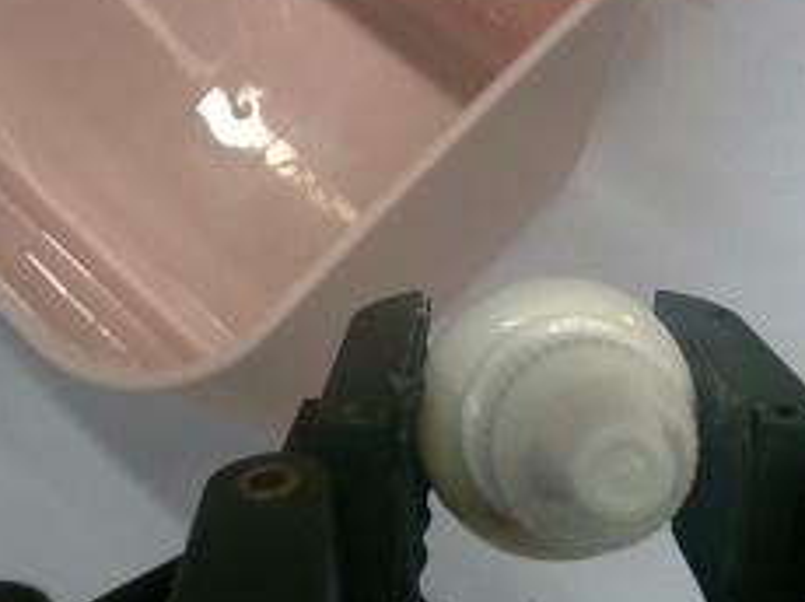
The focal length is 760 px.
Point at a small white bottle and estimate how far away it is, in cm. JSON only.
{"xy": [554, 428], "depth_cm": 7.5}
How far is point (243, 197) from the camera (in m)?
0.26
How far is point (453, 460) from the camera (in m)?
0.08
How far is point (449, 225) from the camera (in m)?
0.17
